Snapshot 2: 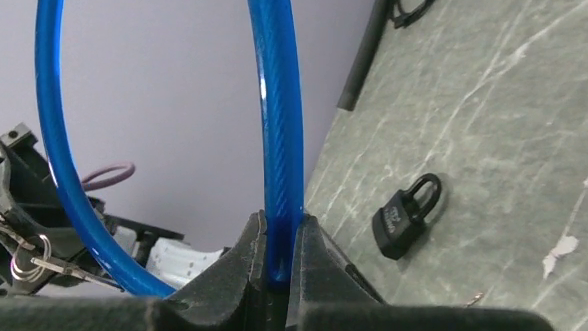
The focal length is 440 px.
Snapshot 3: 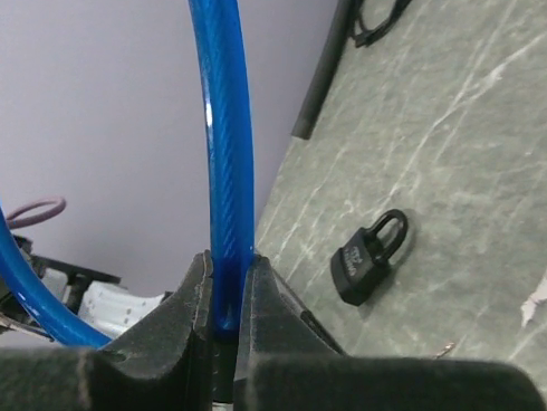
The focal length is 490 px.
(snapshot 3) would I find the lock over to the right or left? right
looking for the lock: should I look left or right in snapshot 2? right
